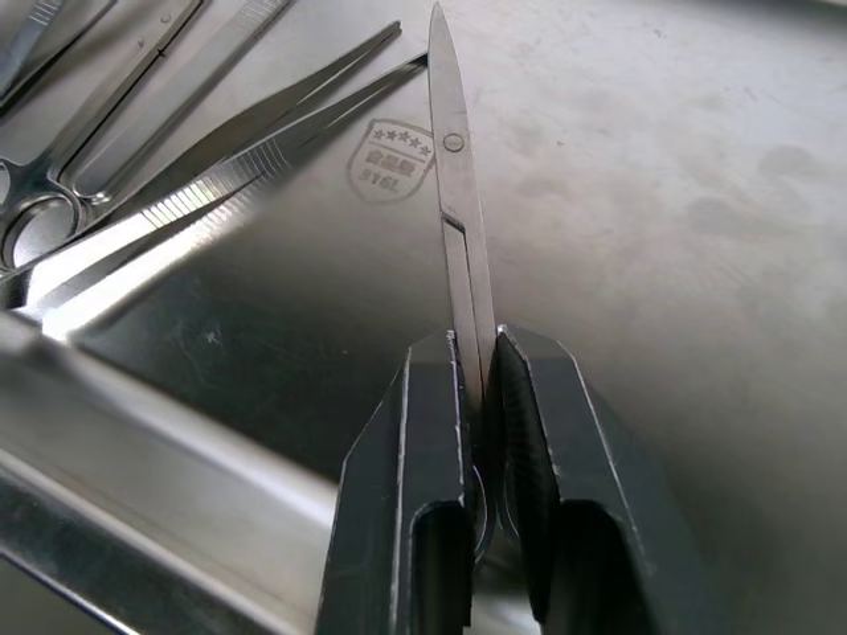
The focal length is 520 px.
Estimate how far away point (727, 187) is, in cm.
12.6
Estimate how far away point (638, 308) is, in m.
0.107
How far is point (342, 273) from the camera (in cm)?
11.4
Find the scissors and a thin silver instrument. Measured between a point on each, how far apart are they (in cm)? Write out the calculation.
Scissors: at (72, 287), depth ≈ 11.7 cm
Thin silver instrument: at (466, 250), depth ≈ 10.6 cm
Gap in the image plane ≈ 8.8 cm
Depth gap = 11.7 − 10.6 = 1.1 cm
Straight-line distance = √(gap in the image plane² + depth gap²) = √(8.8² + 1.1²) = 8.9 cm
